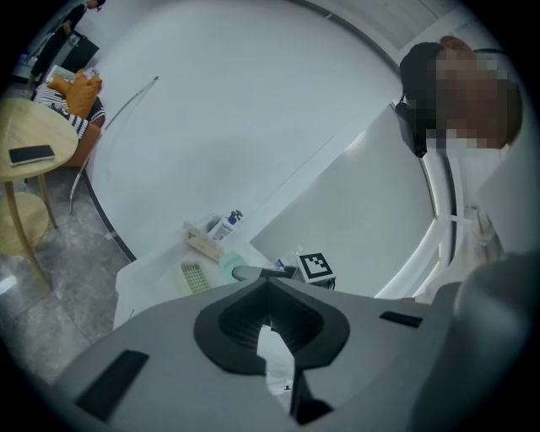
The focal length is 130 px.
[INFO] point x=277, y=199 z-depth: 0.603 m
[INFO] point x=239, y=147 z-depth: 0.492 m
[INFO] point x=383, y=234 z-depth: 0.854 m
[INFO] point x=358, y=264 z-depth: 0.892 m
[INFO] point x=270, y=251 z-depth: 0.854 m
[INFO] point x=239, y=260 z-depth: 0.263 m
[INFO] point x=331, y=283 observed depth: 0.195 m
[INFO] distance point x=277, y=199 to point x=270, y=251: 0.412 m
